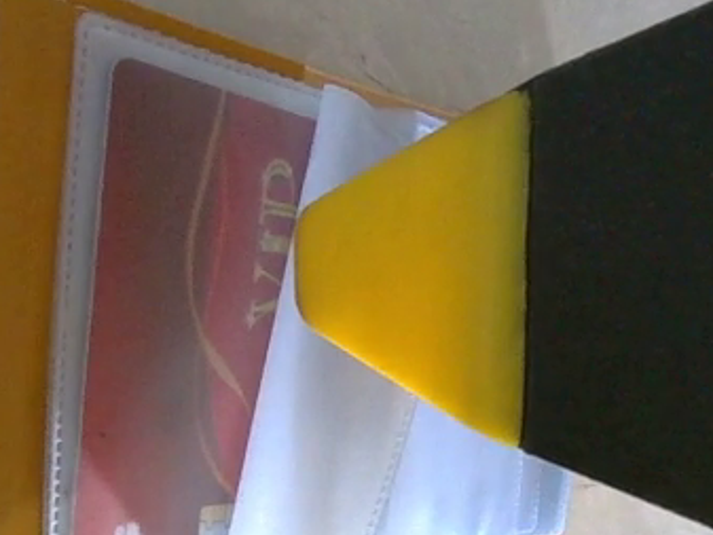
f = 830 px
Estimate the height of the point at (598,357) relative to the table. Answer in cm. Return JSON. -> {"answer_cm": 8.7}
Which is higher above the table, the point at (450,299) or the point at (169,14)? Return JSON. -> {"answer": "point at (450,299)"}
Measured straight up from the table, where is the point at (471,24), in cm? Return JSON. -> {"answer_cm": 0.0}
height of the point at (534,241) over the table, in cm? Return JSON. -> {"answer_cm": 8.2}
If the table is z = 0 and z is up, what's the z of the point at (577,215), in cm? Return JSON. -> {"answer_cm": 8.5}
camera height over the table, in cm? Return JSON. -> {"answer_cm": 12.9}
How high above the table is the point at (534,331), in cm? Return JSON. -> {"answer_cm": 8.2}
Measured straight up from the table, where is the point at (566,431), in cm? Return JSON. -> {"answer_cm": 8.5}
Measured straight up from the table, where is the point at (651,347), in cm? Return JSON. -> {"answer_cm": 9.1}
